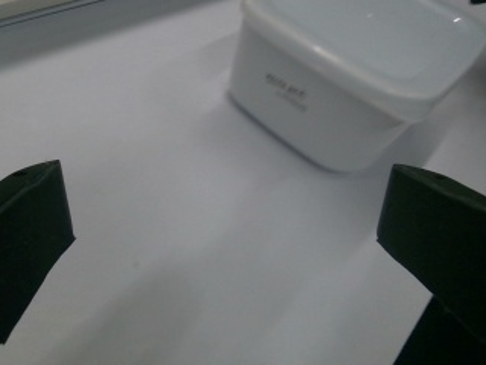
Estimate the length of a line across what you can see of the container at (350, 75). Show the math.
Actual size ~ 12.0 cm
Opposite edges: (230, 85), (453, 85)
Apparent size = 453 - 230 = 223 px
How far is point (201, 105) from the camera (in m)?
0.21
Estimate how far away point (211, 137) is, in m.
0.20
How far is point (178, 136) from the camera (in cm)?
19.6
